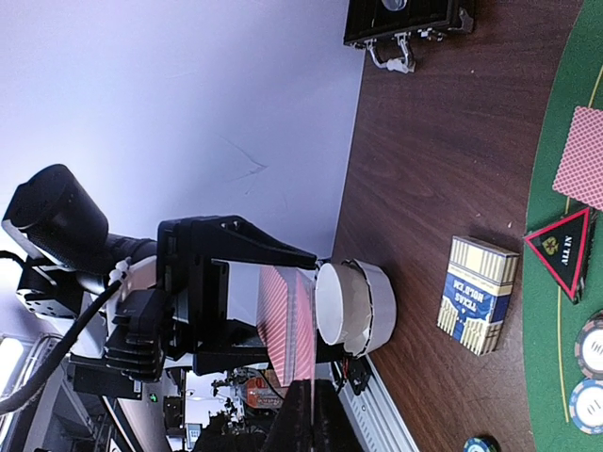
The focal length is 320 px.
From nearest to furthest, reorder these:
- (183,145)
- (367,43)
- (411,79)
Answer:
(411,79) < (367,43) < (183,145)

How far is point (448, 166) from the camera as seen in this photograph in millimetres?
305

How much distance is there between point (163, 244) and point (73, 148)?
1.616ft

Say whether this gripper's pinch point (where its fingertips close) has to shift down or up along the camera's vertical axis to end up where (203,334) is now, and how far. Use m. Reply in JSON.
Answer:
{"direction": "down", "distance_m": 0.029}

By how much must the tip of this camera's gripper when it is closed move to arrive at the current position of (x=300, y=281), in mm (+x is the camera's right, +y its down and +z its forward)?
(-5, -25, 73)

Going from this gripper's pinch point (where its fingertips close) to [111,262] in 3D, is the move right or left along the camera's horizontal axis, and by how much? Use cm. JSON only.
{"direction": "left", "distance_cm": 14.9}

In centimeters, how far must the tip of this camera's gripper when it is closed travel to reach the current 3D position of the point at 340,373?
51.8

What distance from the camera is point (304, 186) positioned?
0.632m

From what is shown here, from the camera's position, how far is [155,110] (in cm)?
50.7

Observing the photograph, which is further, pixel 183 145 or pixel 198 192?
pixel 198 192

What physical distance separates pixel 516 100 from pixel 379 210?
26.6cm

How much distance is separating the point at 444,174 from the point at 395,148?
111 millimetres

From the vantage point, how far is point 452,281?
269mm

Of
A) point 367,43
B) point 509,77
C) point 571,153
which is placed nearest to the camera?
point 571,153

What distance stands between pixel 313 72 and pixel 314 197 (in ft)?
0.811

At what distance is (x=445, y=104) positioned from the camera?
0.305m

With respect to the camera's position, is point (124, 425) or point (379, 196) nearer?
point (379, 196)

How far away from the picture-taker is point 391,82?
0.412 metres

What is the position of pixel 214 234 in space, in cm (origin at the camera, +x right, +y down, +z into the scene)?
(-5.7, 0.6, 19.3)

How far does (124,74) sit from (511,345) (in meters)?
0.661

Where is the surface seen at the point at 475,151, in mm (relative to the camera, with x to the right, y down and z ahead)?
(159, -68, 266)

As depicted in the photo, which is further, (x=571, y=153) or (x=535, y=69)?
(x=535, y=69)

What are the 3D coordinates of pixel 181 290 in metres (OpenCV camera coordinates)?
(-0.081, 0.043, 0.194)

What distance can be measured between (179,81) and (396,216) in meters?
0.426

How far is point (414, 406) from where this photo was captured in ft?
1.101

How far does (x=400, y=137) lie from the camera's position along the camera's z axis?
0.395 metres

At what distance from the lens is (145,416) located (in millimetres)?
3790
